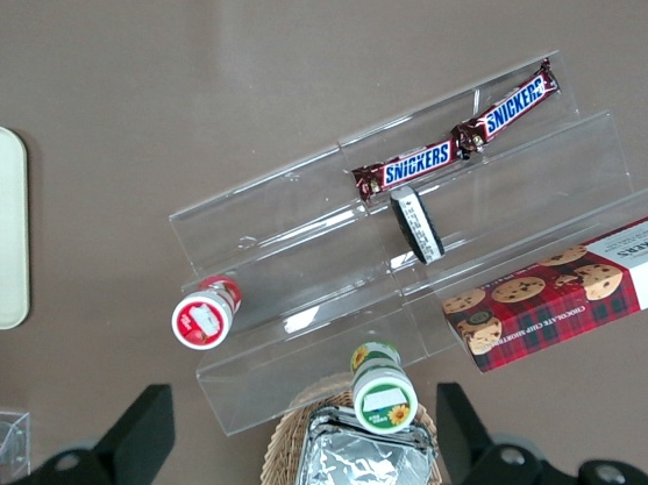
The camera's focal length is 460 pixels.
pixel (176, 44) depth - 54.8 centimeters
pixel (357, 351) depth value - 41.7 centimeters
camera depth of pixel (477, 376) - 61.7 centimeters
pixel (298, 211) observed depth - 57.4 centimeters
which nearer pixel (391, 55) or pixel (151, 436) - Pixel (151, 436)
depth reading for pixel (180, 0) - 53.9 centimeters
